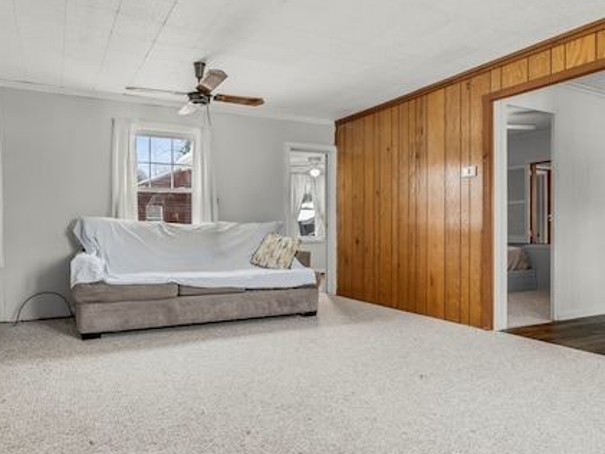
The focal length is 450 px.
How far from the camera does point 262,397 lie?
7.82 feet

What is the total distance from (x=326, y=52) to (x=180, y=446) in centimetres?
320

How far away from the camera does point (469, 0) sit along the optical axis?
120 inches

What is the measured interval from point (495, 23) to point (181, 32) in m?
2.26

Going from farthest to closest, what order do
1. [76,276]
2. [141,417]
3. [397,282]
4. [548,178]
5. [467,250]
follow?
[548,178], [397,282], [467,250], [76,276], [141,417]

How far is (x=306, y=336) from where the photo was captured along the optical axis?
12.4ft

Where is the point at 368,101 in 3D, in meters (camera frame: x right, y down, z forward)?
(0.74, -1.45, 5.38)

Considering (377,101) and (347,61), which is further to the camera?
(377,101)

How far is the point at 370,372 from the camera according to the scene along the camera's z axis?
112 inches

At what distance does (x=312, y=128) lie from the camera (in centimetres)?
620

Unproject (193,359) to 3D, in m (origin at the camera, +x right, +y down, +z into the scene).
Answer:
(-0.76, 0.92, 3.05)

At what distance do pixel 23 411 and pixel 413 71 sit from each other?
13.3 feet

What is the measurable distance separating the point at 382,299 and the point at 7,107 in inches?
179

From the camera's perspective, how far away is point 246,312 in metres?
4.27

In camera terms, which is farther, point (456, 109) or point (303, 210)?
point (303, 210)

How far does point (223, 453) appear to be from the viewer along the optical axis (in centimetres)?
175

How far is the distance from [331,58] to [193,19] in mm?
1317

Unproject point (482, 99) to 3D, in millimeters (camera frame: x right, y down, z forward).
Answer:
(1594, -1139, 4283)

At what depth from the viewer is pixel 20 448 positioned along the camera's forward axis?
1705 millimetres

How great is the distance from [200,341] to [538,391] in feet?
7.64

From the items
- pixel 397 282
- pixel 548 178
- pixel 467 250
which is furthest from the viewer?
pixel 548 178

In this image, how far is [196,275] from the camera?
166 inches

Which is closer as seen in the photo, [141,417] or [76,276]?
[141,417]
